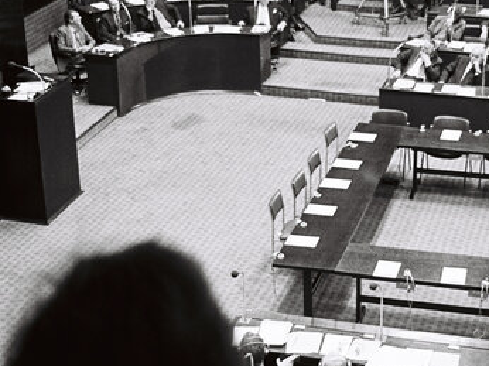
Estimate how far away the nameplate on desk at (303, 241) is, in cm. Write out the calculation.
Endpoints: (285, 239), (318, 242)
True span ≈ 29.9 cm
Apparent span = √((318 − 285)² + (242 − 239)²) = 33 px
Focal length ≈ 1060 px
Depth = focal length × true span / apparent span = 1060 × 29.9 / 33 = 960.4 cm
